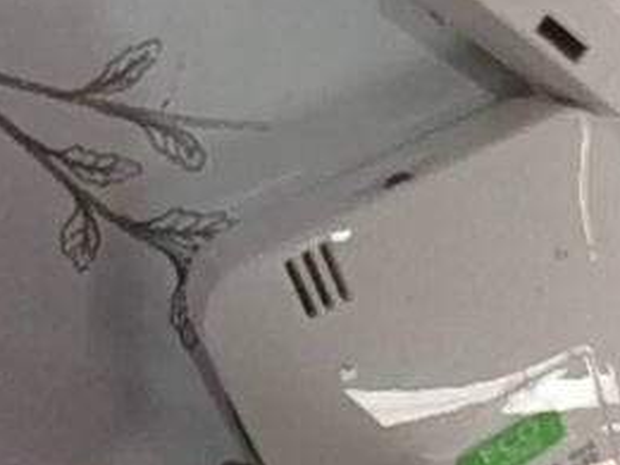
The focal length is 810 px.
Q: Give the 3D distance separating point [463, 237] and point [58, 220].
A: 0.046 m
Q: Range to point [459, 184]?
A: 0.087 m
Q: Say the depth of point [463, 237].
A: 0.089 m
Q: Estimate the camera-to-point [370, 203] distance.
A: 0.085 m
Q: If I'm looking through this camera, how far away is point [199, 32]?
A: 0.089 m
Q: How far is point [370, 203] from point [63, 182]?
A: 0.034 m
